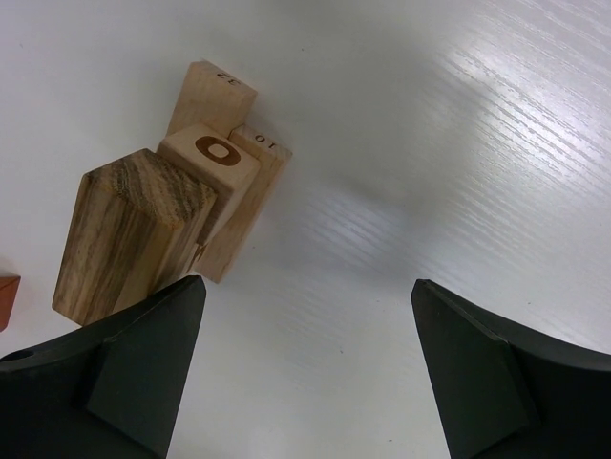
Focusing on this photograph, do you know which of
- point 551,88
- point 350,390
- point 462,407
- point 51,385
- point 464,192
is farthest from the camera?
point 350,390

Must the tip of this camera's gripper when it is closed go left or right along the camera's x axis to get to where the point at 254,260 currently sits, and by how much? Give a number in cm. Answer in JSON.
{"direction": "left", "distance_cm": 2.6}

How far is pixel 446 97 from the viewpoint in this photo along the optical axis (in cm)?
13.7

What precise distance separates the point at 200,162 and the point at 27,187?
0.140m

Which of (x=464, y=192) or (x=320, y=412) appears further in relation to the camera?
(x=320, y=412)

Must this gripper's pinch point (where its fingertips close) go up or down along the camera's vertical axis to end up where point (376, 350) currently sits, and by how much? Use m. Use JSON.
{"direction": "down", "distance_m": 0.040}

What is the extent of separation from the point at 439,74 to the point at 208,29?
0.295ft

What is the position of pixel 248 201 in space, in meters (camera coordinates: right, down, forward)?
(-0.027, -0.014, 0.162)

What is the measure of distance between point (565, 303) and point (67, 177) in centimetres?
24.7

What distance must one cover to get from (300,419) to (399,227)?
148mm

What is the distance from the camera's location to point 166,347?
4.37 inches

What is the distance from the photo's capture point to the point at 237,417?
25.2 cm

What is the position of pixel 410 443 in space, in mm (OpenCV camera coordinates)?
(59, 126, 225)

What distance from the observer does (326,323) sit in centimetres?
19.8

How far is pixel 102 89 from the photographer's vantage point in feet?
0.546

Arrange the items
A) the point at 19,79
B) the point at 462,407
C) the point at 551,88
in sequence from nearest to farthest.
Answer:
the point at 462,407 < the point at 551,88 < the point at 19,79

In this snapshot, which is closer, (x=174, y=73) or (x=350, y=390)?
(x=174, y=73)

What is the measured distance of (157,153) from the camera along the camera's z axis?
12.3 cm

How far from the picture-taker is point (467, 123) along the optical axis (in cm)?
14.0

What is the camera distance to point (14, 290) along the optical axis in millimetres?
241

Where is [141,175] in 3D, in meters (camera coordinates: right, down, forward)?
(-0.051, -0.017, 0.111)

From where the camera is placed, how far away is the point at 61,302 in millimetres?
126

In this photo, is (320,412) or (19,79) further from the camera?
(320,412)

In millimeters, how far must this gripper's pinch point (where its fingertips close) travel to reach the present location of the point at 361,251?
38

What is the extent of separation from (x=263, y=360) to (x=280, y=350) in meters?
0.015

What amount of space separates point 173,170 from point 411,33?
3.73 inches

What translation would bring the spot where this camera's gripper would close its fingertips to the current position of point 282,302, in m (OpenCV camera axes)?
(-0.013, 0.014, 0.049)
